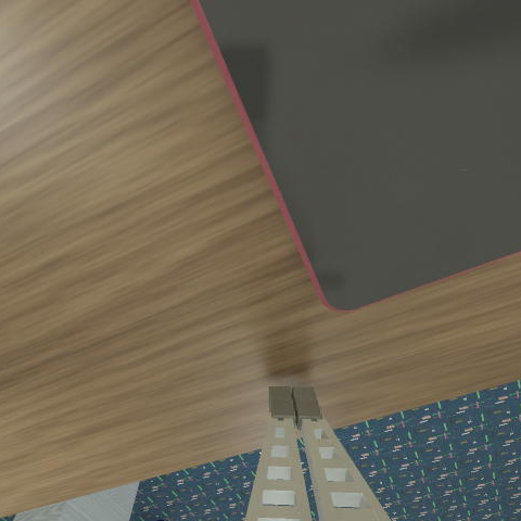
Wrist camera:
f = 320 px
sideways move to the phone	Right: 2 centimetres.
sideways move to the spot at (180, 443)	Left: 5 centimetres.
sideways move to the spot at (109, 466)	Left: 10 centimetres.
sideways move to the spot at (144, 423)	Left: 7 centimetres.
